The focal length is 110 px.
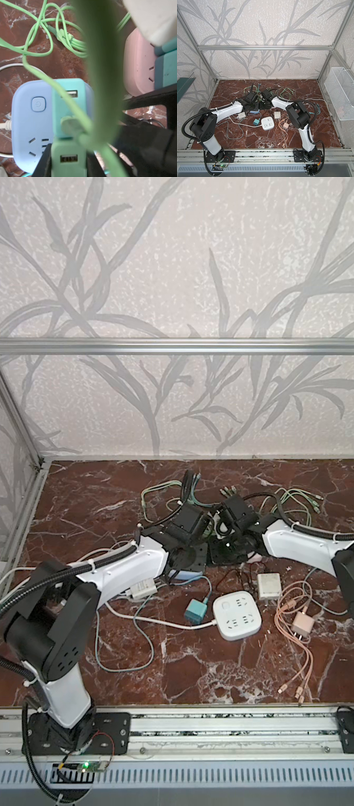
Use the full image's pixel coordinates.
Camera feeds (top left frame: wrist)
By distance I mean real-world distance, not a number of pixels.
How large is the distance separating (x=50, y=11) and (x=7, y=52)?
86 millimetres

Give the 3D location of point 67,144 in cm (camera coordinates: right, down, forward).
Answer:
(-1.6, 3.7, 7.3)

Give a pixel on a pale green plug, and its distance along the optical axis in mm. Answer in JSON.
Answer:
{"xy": [68, 160], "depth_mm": 74}

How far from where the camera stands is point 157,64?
147 millimetres

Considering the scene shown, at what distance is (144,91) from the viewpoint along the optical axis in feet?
0.483

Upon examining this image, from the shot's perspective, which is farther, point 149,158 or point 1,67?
point 1,67

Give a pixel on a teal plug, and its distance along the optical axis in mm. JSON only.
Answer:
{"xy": [60, 106], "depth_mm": 75}

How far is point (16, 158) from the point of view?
0.103m

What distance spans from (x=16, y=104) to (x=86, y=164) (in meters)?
0.091

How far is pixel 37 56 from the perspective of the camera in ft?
0.479

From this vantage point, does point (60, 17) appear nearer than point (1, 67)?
No

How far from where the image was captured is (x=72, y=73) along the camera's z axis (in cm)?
15.7

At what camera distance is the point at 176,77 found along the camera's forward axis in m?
0.123

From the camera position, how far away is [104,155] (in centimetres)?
6.2

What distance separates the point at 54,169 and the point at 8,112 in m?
0.110

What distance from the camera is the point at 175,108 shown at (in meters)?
0.102

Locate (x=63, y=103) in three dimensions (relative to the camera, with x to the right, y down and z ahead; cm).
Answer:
(-1.9, 1.0, 7.6)

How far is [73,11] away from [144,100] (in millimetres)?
152

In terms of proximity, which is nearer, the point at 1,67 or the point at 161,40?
the point at 161,40

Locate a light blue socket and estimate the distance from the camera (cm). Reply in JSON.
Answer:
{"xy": [32, 126], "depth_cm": 10.9}
